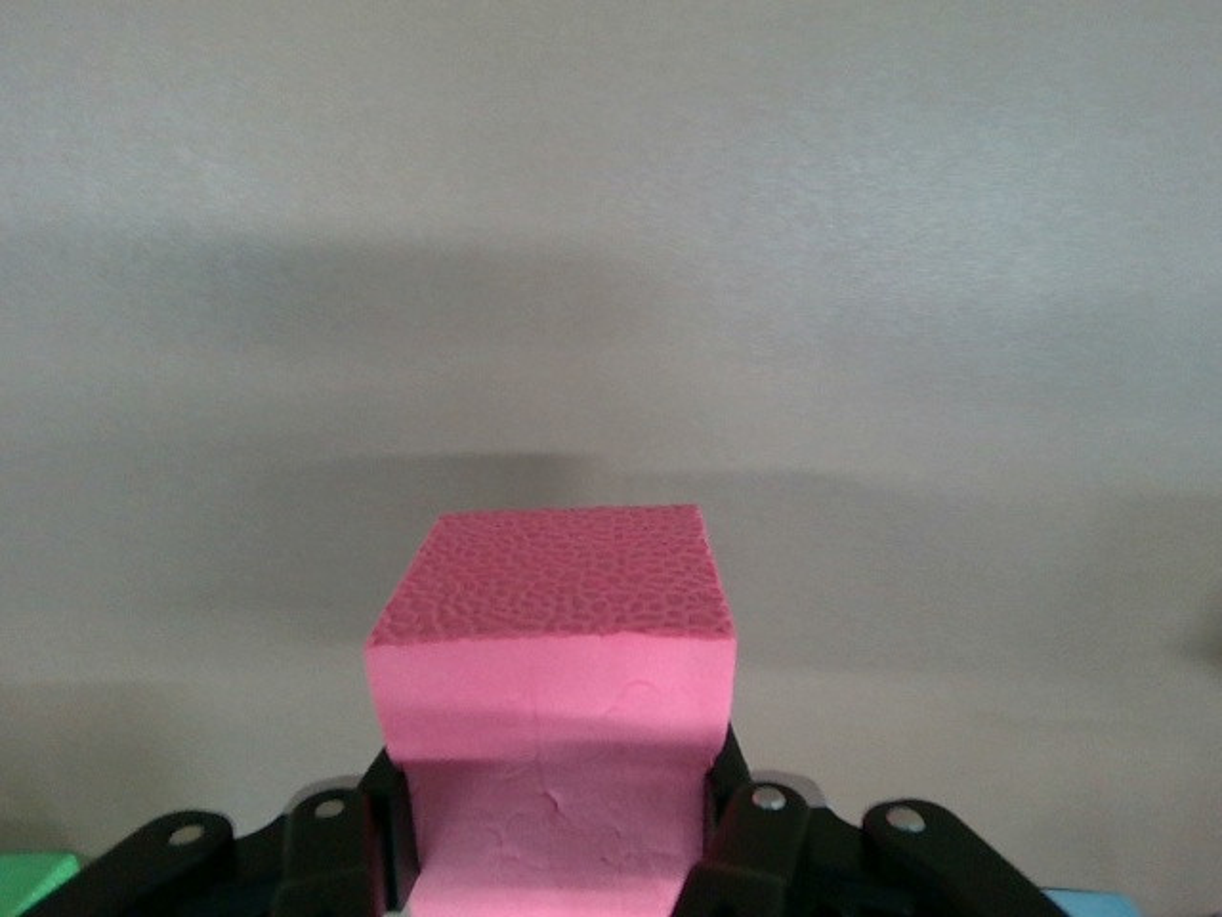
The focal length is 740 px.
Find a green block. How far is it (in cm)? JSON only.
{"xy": [31, 877], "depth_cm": 26.5}
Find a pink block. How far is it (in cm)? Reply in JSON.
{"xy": [548, 650], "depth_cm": 11.7}
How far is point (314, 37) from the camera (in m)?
0.20
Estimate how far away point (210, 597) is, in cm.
25.1
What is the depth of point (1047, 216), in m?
0.22
